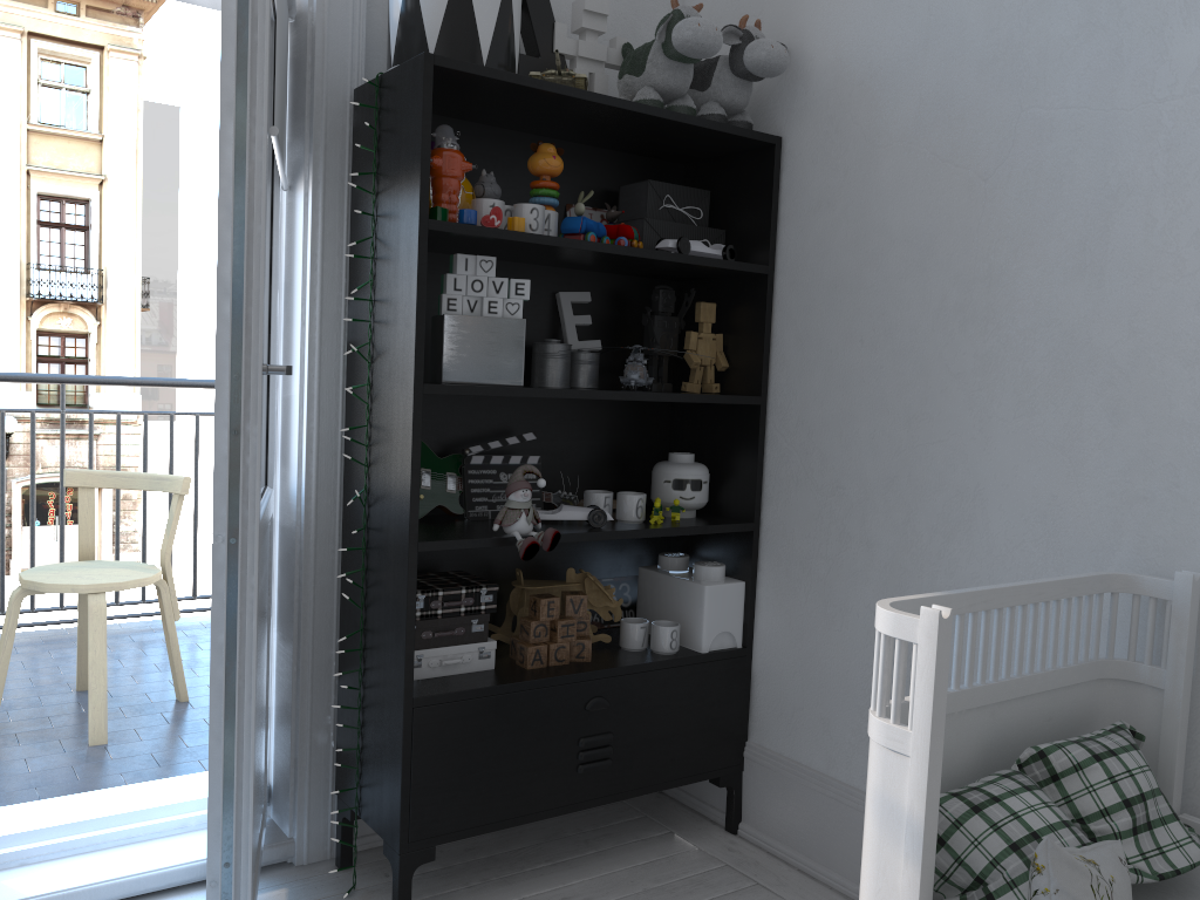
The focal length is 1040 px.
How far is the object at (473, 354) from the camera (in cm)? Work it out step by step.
Edges: (433, 349), (525, 349)
Real size ≈ 19.0 cm
Size in the image = 525 - 433 = 92 px
Distance from the camera = focal length * real size / size in the image = 1040 * 19.0 / 92 = 214.8 cm
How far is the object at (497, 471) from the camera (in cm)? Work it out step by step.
Edges: (491, 440), (491, 520)
Real size ≈ 18.2 cm
Size in the image = 520 - 440 = 80 px
Distance from the camera = focal length * real size / size in the image = 1040 * 18.2 / 80 = 236.6 cm
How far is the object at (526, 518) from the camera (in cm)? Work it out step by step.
Edges: (526, 463), (526, 561)
Real size ≈ 19.7 cm
Size in the image = 561 - 463 = 98 px
Distance from the camera = focal length * real size / size in the image = 1040 * 19.7 / 98 = 209.1 cm
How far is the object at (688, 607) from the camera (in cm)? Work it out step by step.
Edges: (636, 609), (743, 609)
Real size ≈ 26.4 cm
Size in the image = 743 - 636 = 107 px
Distance from the camera = focal length * real size / size in the image = 1040 * 26.4 / 107 = 256.6 cm
